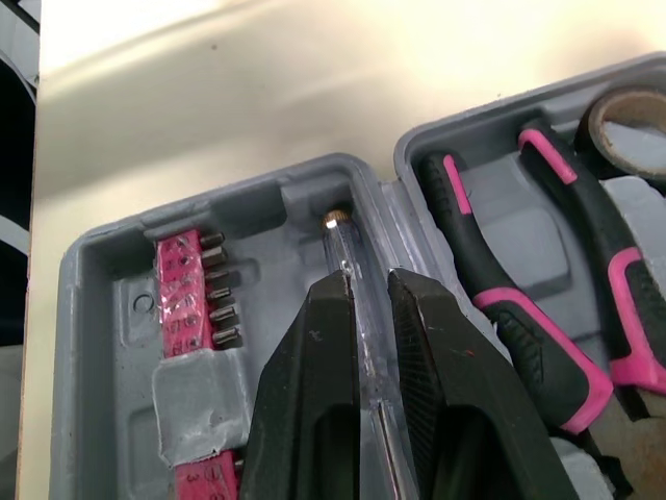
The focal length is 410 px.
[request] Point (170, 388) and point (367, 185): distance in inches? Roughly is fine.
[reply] It's about 4 inches.
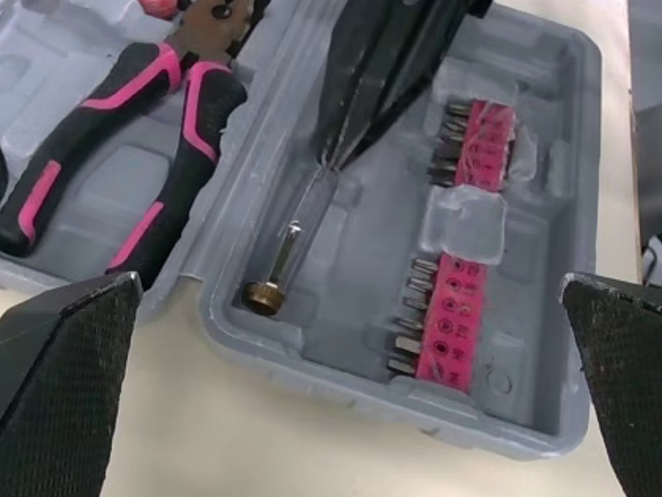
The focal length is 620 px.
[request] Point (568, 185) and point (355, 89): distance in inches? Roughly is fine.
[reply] It's about 4 inches.
